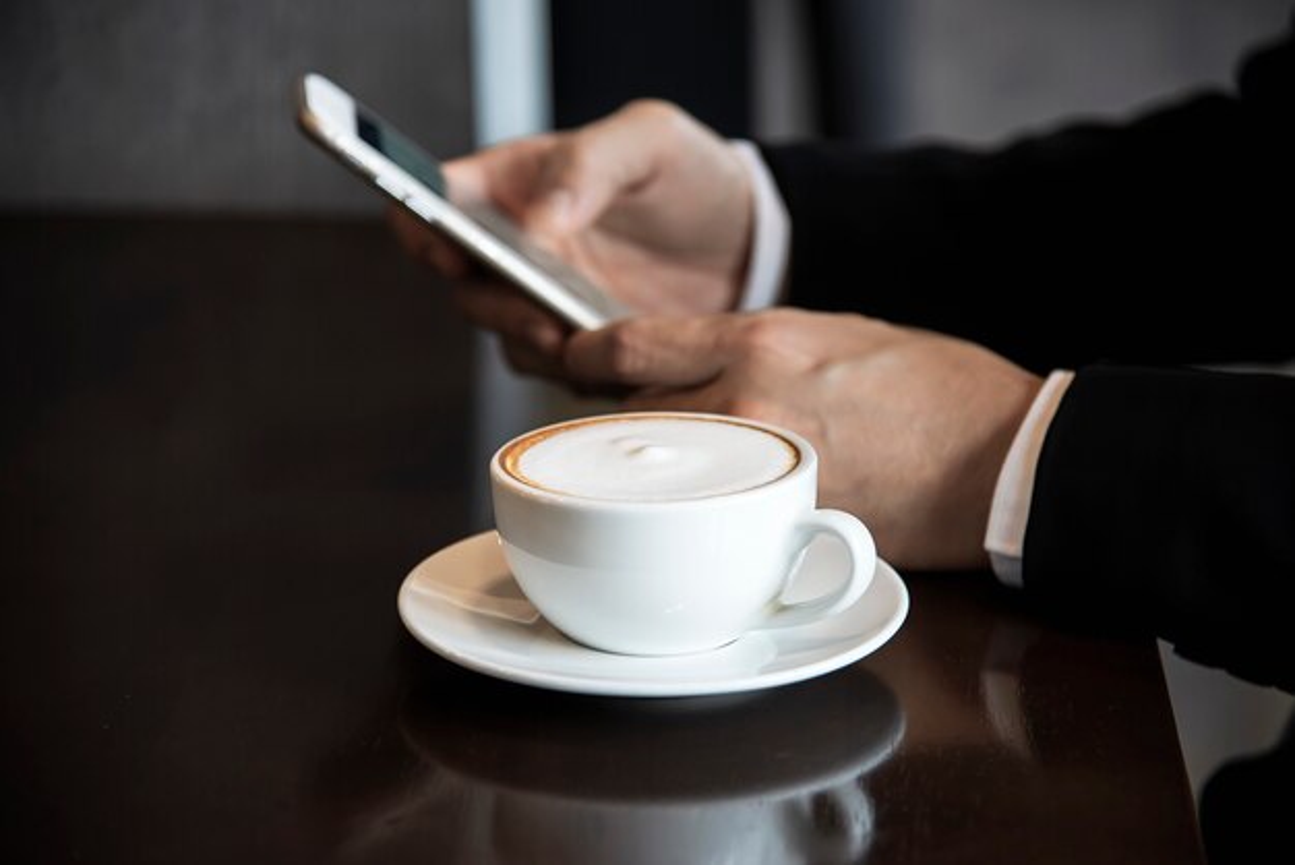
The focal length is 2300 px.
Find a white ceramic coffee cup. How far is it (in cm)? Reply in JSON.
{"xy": [673, 553], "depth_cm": 60.8}
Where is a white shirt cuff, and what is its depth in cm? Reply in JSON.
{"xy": [1020, 483], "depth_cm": 72.2}
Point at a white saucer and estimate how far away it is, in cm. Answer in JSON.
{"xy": [543, 657], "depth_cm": 63.2}
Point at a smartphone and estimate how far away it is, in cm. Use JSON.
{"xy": [439, 210], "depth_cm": 86.3}
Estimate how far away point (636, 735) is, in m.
0.61
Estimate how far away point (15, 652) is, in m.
0.67
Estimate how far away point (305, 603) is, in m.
0.71
